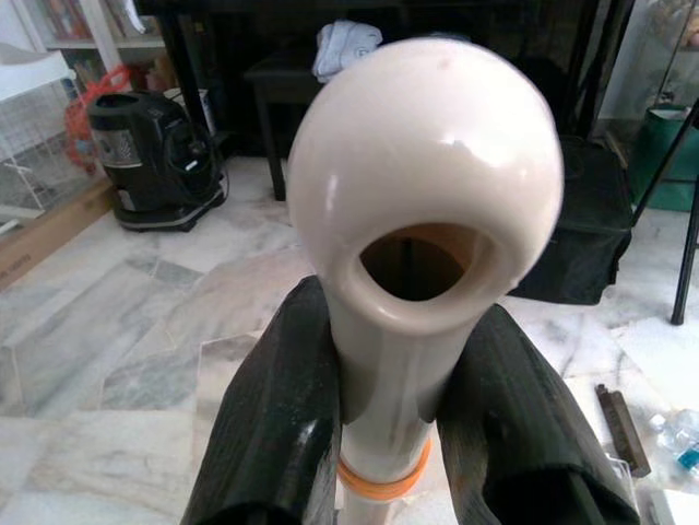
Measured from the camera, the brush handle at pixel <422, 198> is 6.1 cm away.
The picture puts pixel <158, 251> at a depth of 132.7 cm.
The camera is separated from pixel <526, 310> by 106.8 cm.
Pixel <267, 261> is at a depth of 125.9 cm.
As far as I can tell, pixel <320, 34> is 121.1 cm from the camera.
